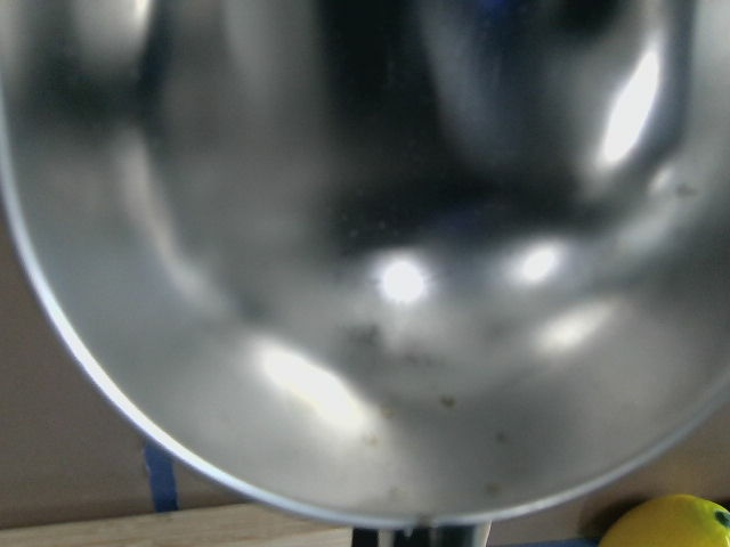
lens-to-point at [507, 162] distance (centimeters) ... 13.7
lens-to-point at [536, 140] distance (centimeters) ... 13.6
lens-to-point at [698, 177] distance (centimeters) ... 13.4
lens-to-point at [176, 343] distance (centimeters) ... 11.5
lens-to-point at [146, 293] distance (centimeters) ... 11.7
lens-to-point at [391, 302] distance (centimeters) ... 13.4
